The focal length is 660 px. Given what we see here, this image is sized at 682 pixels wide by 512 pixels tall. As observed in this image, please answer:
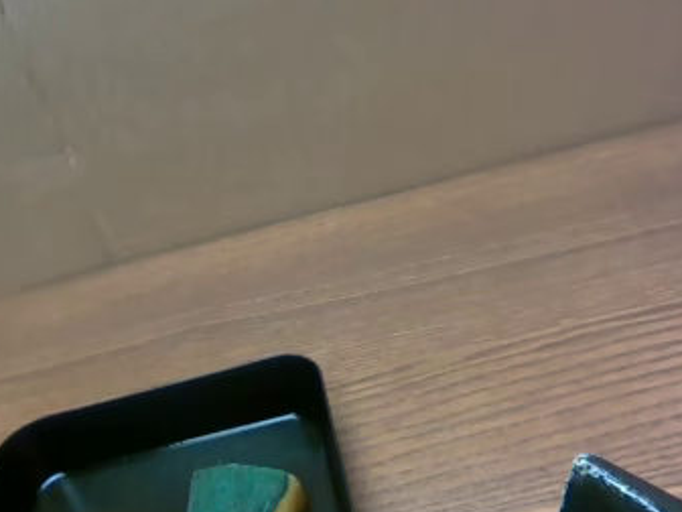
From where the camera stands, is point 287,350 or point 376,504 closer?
point 376,504

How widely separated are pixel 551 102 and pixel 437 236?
0.584 ft

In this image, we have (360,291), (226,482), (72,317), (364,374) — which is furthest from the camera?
(72,317)

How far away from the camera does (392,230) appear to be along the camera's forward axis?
57.1 cm

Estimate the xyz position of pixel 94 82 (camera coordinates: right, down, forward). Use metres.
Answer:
(-0.213, -0.150, 0.544)

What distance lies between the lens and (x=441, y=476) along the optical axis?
328mm

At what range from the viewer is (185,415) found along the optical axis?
0.368 m

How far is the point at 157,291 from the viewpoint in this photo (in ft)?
1.851

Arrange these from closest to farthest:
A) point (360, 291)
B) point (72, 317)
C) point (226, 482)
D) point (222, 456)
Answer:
1. point (226, 482)
2. point (222, 456)
3. point (360, 291)
4. point (72, 317)

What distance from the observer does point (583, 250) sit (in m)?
0.479

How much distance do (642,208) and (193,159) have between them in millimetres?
364

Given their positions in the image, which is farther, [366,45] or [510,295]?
[366,45]

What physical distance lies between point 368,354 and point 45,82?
36.3 centimetres

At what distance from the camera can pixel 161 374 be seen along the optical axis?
44.9 cm

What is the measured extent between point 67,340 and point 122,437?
186 mm

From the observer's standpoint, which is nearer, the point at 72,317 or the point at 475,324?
the point at 475,324

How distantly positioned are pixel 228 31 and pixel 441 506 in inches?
15.93

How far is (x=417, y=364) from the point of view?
1.334ft

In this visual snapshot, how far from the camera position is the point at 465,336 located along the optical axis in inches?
16.59

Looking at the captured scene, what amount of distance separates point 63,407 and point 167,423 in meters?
0.119

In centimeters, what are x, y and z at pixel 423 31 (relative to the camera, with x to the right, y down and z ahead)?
(6.7, -18.8, 56.7)

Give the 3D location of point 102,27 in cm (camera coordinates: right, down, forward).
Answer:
(-19.8, -19.1, 52.4)

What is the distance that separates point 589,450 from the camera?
0.327m
